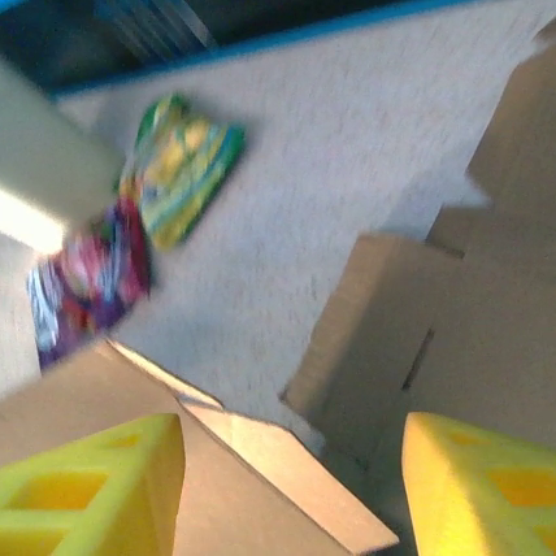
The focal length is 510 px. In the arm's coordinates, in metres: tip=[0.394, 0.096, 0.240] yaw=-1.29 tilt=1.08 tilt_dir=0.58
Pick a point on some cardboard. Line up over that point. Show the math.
Cardboard: pixel (235, 511)
Spot straight below the gripper: (502, 510)
Error right in the picture ≈ -0.099 m
Error up in the picture ≈ -0.002 m
Picture right, in the arm's axes = (cos(yaw), sin(yaw)) = (cos(-1.29), sin(-1.29)) = (0.277, -0.961)
Picture up, in the arm's axes = (-sin(yaw), cos(yaw)) = (0.961, 0.277)
Move = error right × picture right + error up × picture up = -0.099 × (0.277, -0.961) + (-0.002) × (0.961, 0.277) = (-0.029, 0.095) m
Target = tip + move = (0.394, 0.096) + (-0.029, 0.095) = (0.365, 0.191) m
Distance to move = √((-0.029)² + 0.095²) = 0.099 m
Lined up already (within 0.02 m)? 0.099 ≥ 0.02, so no
